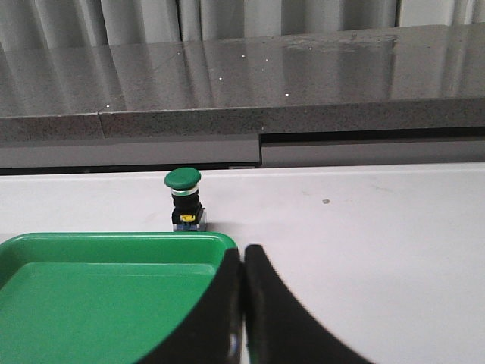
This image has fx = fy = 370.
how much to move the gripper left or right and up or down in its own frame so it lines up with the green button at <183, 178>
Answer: left by 0.064 m; down by 0.069 m
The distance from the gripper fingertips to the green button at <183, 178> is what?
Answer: 0.275 m
